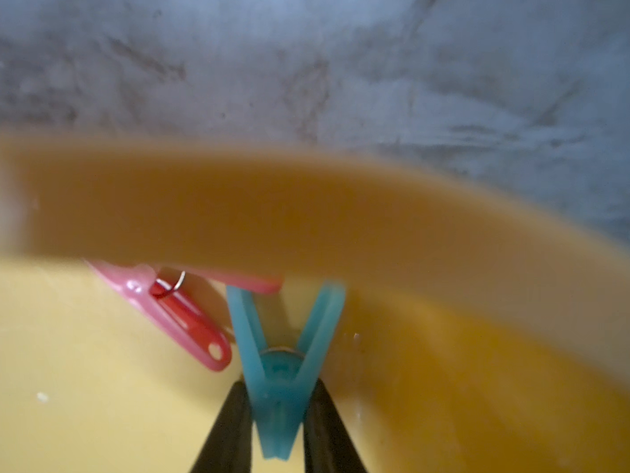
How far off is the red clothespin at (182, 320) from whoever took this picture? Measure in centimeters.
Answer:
8.5 cm.
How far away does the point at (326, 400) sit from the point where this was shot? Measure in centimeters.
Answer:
8.5 cm.
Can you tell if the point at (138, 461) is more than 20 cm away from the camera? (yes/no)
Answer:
No.
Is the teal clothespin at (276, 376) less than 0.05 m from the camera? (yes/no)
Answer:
No.
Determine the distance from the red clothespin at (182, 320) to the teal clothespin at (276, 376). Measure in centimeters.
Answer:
3.1 cm.
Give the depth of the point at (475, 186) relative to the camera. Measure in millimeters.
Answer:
87 mm.
